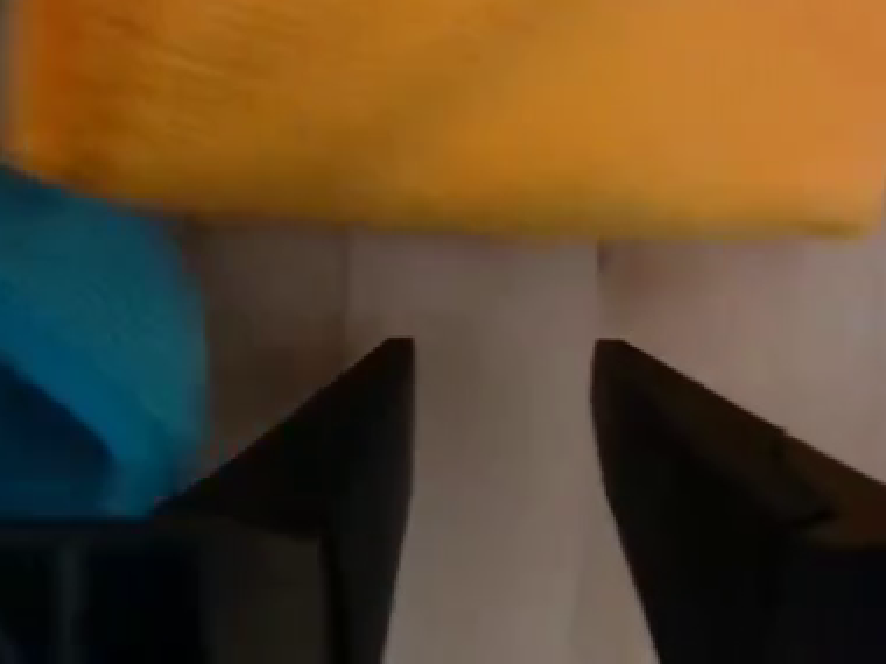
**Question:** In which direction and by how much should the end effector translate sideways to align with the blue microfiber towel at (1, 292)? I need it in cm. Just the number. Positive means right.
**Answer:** -5.2

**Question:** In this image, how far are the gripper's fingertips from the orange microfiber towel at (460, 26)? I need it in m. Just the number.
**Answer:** 0.055

